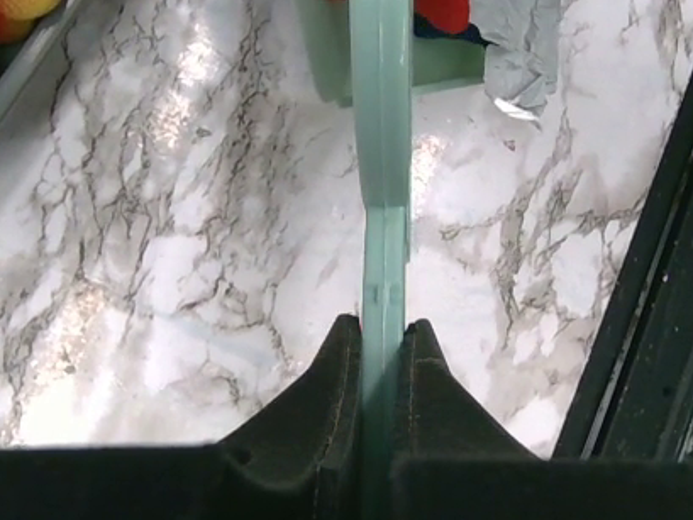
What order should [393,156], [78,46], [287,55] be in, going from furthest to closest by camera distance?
[287,55], [78,46], [393,156]

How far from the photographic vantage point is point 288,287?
37.2 centimetres

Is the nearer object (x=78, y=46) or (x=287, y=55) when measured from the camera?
(x=78, y=46)

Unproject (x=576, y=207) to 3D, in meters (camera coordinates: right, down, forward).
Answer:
(0.150, -0.034, 0.418)

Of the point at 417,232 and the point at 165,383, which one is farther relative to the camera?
the point at 417,232

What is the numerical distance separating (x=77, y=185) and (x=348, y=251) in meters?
0.143

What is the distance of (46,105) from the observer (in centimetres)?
34.1

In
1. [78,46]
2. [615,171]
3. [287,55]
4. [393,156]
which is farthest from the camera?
[615,171]

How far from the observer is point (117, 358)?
35.0 centimetres

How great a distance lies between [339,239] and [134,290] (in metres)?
0.111

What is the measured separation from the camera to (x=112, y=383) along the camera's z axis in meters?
0.350

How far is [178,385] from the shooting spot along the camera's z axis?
0.358 metres

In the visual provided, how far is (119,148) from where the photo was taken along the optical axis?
1.145 feet

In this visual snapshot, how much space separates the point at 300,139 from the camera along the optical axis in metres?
0.372

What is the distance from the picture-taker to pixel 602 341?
1.393ft

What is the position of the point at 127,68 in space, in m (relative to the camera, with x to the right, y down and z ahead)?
(-0.111, -0.098, 0.350)

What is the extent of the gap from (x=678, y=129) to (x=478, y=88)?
0.514ft

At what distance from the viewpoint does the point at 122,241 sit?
350 mm

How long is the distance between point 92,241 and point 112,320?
0.136 feet

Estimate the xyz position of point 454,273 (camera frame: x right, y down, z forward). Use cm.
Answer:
(6.6, 0.8, 39.7)

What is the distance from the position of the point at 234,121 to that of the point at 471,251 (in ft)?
0.515

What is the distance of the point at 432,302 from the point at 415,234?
0.137 feet

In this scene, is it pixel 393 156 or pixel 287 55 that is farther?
pixel 287 55
